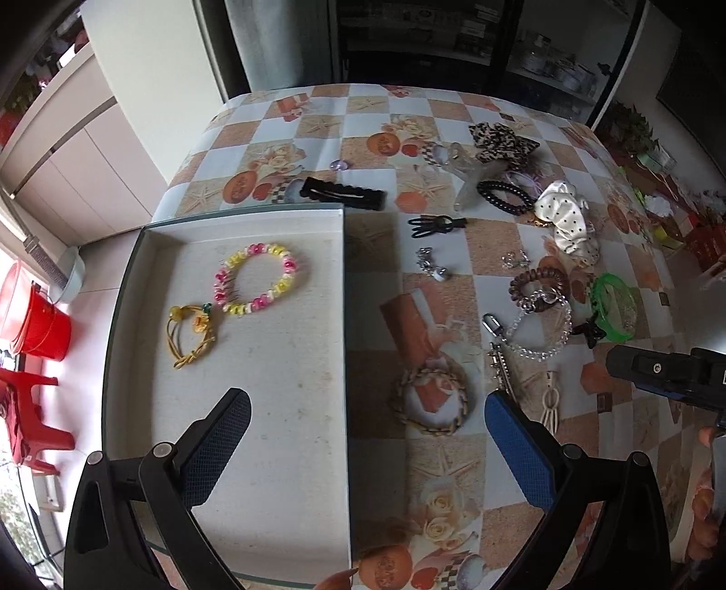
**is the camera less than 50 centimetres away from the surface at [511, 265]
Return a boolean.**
True

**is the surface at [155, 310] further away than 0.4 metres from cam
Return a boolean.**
False

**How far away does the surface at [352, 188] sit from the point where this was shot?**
Roughly 26.3 centimetres

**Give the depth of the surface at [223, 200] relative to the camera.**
Roughly 26.3 centimetres

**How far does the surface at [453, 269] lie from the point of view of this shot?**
Roughly 23.4 centimetres

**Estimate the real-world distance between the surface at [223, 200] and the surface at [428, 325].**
Roughly 25.0 centimetres

